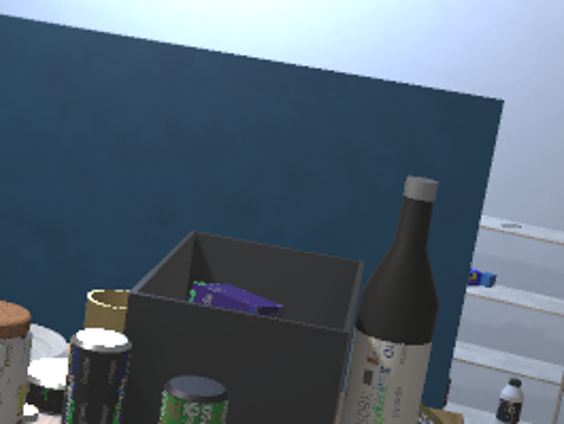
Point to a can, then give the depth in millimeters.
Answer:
[92, 408], 1021 millimeters

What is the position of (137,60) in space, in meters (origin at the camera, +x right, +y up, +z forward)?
(-0.204, 0.213, 1.693)

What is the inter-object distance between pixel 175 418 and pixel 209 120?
2.687ft

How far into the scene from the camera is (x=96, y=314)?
50.03 inches

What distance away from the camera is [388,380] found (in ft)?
3.644

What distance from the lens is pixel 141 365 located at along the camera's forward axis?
3.506ft

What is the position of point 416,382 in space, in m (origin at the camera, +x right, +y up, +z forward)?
(0.128, -0.163, 1.122)

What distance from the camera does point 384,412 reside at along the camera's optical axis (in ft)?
3.663

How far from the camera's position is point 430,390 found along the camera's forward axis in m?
1.737

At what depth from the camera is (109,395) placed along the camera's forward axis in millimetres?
1024

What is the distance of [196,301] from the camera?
43.61 inches

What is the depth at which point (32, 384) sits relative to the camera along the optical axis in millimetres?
1191
